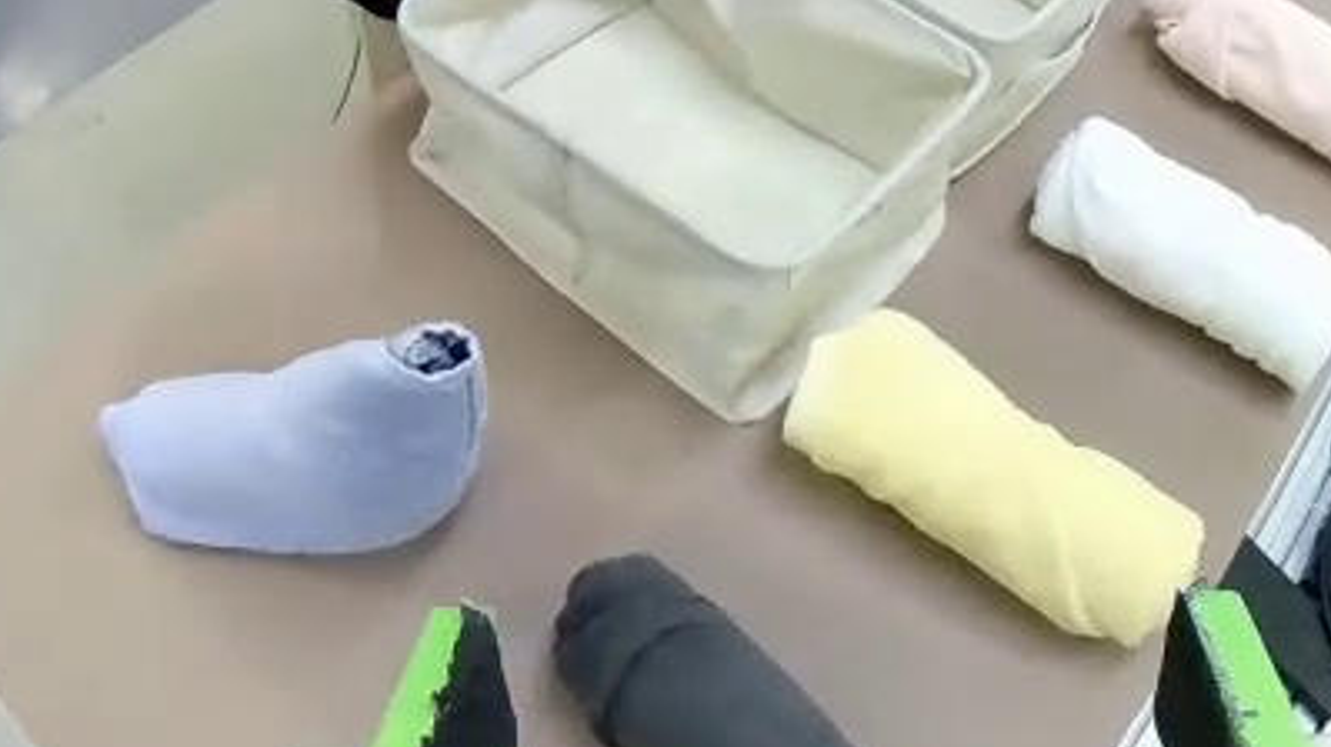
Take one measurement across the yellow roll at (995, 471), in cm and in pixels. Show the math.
Actual size ≈ 8.1 cm
Edges: (944, 549), (1031, 418)
Size in pixels = sqrt((1031 - 944)^2 + (549 - 418)^2) = 157 px
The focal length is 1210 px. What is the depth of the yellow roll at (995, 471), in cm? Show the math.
Distance from the camera = focal length * actual size / size in pixels = 1210 * 8.1 / 157 = 62.4 cm
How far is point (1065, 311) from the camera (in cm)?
75.0
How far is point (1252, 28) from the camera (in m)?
0.837
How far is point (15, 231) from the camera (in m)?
1.598
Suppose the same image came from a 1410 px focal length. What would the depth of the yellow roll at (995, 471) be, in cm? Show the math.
Distance from the camera = focal length * actual size / size in pixels = 1410 * 8.1 / 157 = 72.7 cm
